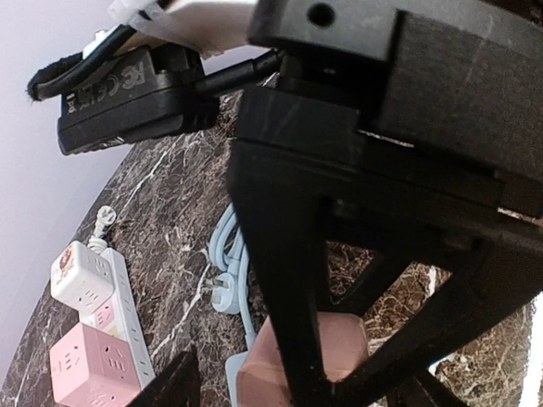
Relative to my gripper, is the white power strip near column 124, row 327 on the left or the right? Use a full sentence. To center on the white power strip near column 124, row 327, the arm must translate left.
Do I correct left or right to get aligned with the white plug near column 225, row 293? Use a full sentence. For alignment with the white plug near column 225, row 293, the direction of travel is left.
Project the fingertip-to-white power strip near column 124, row 327 vector onto the approach axis: how long is it (inches)? Use a full sentence. Projected onto the approach axis, the distance from the fingertips to the white power strip near column 124, row 327 comes to 5.5 inches.
Still short of the white plug near column 225, row 293 after the jaws advance 8 inches straight ahead? Answer yes or no. No.
